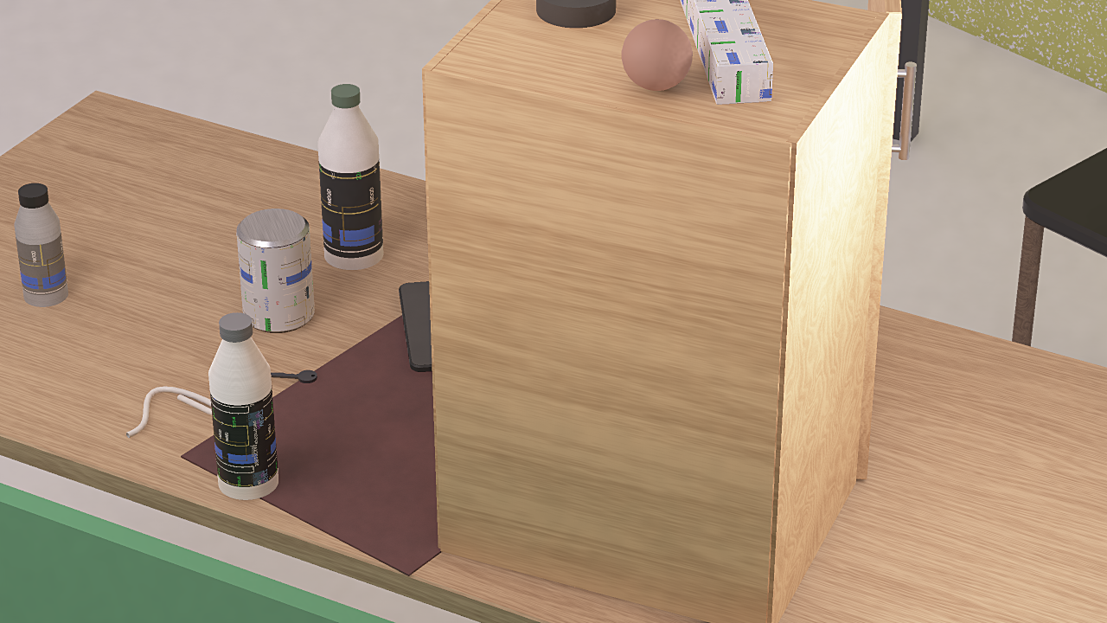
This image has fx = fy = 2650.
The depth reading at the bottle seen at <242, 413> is 243 cm.
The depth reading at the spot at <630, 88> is 212 cm.
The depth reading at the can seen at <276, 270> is 268 cm.
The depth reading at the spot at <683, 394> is 221 cm.
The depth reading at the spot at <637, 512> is 230 cm.
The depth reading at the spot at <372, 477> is 251 cm.
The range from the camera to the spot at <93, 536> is 207 cm.
